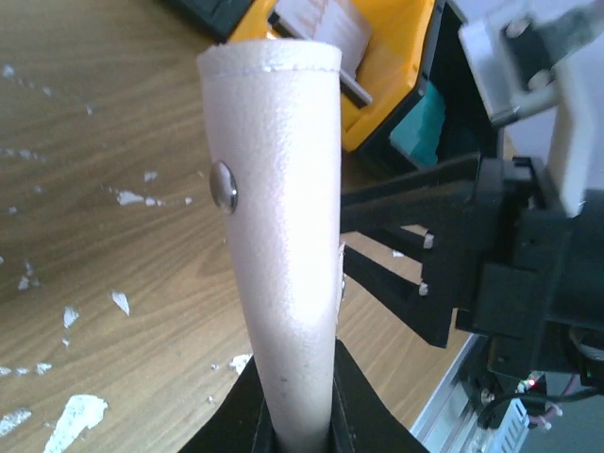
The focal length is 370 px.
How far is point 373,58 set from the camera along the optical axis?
33.2 cm

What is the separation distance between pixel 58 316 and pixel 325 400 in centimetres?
17.5

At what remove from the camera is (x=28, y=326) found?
174 millimetres

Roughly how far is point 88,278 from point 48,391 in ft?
0.180

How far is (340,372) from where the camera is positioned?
73 millimetres

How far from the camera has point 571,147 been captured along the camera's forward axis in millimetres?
119

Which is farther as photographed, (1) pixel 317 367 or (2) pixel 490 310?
(2) pixel 490 310

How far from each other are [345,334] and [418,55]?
0.730 feet

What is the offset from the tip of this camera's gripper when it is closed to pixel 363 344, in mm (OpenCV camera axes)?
(49, 56, 197)

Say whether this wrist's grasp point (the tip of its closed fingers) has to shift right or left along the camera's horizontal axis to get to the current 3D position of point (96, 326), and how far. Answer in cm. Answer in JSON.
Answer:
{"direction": "left", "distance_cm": 10.6}

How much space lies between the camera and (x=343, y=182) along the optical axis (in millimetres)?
317

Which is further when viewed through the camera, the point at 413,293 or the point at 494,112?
the point at 413,293

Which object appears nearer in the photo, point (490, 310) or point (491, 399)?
point (490, 310)

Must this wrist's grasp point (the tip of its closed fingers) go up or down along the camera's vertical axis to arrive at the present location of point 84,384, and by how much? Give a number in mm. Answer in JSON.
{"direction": "down", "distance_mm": 42}

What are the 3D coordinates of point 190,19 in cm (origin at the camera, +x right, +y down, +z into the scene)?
(-7.2, -13.8, 24.0)

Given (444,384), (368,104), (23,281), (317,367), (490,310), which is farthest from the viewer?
(444,384)

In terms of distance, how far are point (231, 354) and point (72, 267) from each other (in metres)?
0.102

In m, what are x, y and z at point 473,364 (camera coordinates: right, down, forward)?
(0.167, 0.130, 0.356)

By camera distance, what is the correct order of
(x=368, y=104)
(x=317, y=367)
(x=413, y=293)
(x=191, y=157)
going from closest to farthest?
(x=317, y=367) < (x=413, y=293) < (x=191, y=157) < (x=368, y=104)

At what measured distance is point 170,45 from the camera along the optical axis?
0.249 metres

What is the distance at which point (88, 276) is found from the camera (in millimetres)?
193

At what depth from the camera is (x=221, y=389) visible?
0.724ft

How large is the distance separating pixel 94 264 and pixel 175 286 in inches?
1.75

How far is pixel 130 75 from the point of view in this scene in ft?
0.750

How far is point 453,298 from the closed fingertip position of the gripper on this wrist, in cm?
7.0

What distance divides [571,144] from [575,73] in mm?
22

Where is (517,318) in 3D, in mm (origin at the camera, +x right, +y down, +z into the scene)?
(73, 30, 124)
